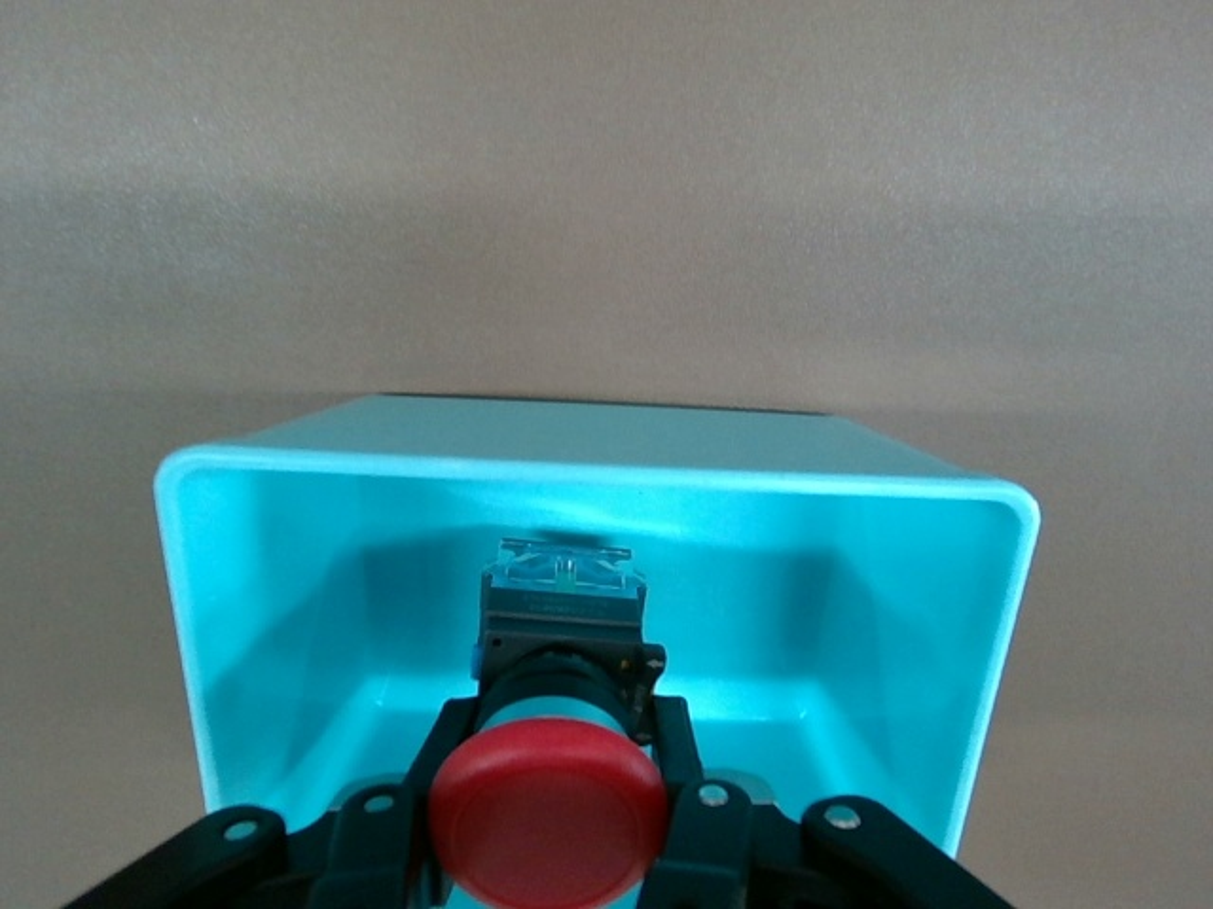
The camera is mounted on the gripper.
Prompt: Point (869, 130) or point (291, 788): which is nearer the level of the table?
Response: point (869, 130)

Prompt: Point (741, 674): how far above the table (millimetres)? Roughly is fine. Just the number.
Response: 0

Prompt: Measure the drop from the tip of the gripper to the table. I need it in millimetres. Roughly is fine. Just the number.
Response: 44

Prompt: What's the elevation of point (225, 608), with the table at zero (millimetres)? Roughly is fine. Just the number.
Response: 62

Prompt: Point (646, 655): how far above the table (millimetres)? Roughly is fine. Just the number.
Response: 56

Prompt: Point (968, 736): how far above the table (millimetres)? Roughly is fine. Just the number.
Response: 70

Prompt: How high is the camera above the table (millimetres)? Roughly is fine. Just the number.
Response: 180

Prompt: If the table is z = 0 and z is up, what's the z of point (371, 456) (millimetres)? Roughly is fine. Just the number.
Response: 70

